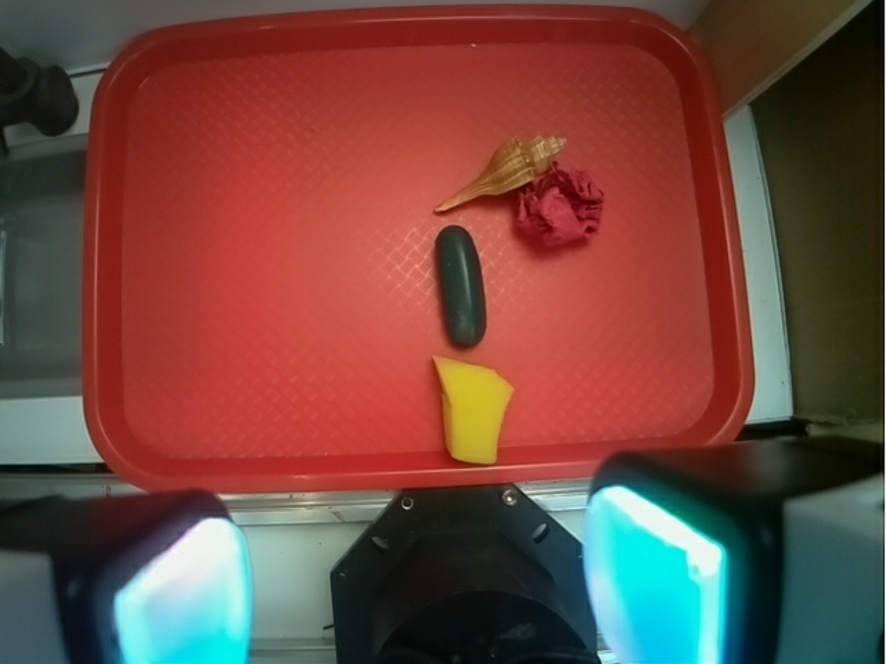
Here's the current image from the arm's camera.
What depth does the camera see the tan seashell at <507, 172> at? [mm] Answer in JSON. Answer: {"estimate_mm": 257}
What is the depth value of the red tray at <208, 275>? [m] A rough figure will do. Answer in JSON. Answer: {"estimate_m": 0.27}
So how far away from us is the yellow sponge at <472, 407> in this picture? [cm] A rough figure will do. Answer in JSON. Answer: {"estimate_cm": 25}
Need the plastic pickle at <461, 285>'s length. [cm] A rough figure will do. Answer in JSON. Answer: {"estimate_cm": 7}
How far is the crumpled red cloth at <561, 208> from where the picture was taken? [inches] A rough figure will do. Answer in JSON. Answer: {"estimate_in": 10}
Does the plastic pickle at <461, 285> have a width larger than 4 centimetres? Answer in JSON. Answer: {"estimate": false}
